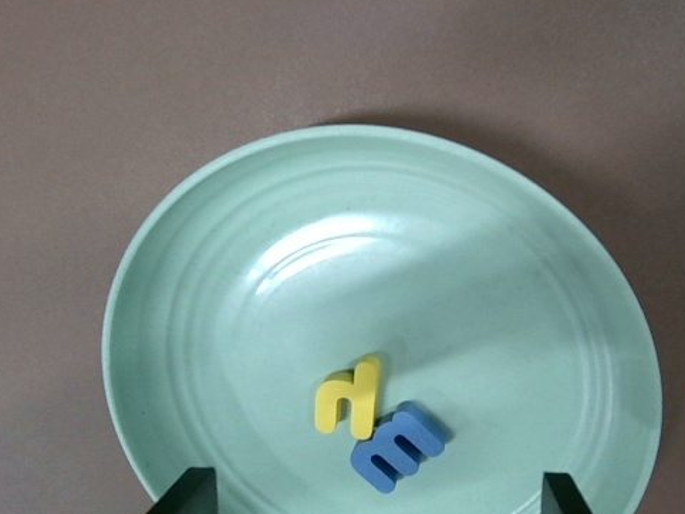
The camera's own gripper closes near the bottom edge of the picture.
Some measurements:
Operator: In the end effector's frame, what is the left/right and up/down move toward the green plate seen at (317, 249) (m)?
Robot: In the gripper's frame, pointing the fingers straight at the green plate seen at (317, 249) calls for a shift of 0.025m to the left and 0.074m up.
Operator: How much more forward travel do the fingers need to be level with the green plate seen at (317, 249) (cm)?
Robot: Approximately 4.3cm.
